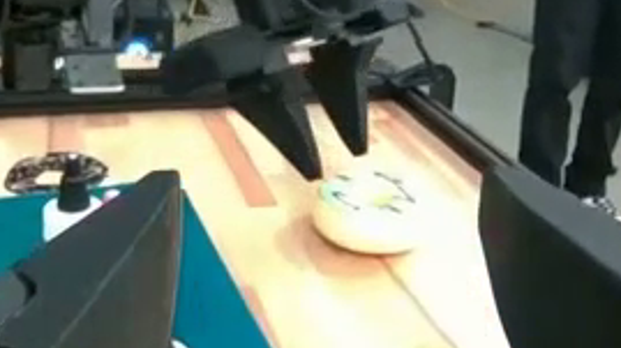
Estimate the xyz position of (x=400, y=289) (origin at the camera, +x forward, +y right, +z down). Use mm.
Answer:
(482, 55, 70)

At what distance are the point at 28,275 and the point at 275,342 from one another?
36.3 cm

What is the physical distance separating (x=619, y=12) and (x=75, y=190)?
1.949m

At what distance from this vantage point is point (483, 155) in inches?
25.48

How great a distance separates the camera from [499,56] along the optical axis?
4.058 meters

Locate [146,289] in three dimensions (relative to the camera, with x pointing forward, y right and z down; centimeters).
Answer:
(8.4, -1.8, 1.2)

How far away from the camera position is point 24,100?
679 millimetres

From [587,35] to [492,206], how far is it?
6.855 ft

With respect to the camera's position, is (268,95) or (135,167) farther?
(135,167)

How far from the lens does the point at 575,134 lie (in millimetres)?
2309

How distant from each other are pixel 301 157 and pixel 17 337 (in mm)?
396

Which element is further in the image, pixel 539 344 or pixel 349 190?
pixel 349 190

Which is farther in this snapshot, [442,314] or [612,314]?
[442,314]

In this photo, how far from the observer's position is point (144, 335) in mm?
85

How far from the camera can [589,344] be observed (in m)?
0.083

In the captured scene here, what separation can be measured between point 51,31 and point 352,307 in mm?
392

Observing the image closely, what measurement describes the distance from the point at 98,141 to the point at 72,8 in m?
0.127

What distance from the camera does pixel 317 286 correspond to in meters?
0.477

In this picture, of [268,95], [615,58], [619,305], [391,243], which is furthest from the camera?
[615,58]

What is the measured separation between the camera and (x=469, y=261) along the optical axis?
1.694 feet

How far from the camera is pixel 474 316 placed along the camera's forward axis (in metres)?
0.461

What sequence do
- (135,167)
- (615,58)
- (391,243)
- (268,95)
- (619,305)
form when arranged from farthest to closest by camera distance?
(615,58) > (135,167) > (391,243) > (268,95) > (619,305)

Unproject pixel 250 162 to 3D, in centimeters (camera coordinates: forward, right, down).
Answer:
(63.3, -5.1, -1.1)
